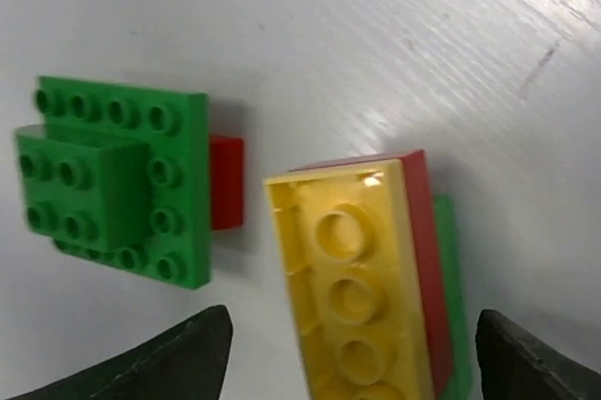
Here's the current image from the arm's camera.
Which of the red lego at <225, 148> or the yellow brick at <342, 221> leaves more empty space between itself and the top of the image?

the yellow brick

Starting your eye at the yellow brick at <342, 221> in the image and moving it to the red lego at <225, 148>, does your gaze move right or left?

left

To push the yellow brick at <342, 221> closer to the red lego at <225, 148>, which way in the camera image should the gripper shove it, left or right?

left

